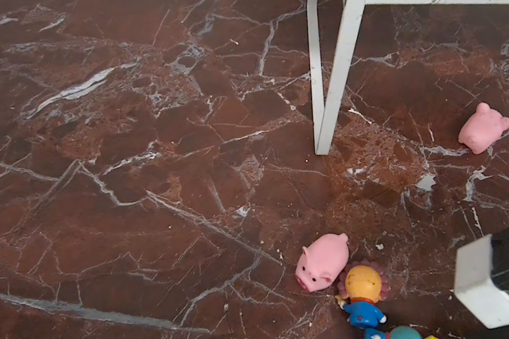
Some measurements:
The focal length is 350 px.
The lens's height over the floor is 291 millimetres.
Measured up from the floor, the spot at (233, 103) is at 0 millimetres.
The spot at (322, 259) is 26 millimetres above the floor.
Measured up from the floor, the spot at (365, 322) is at 18 millimetres.
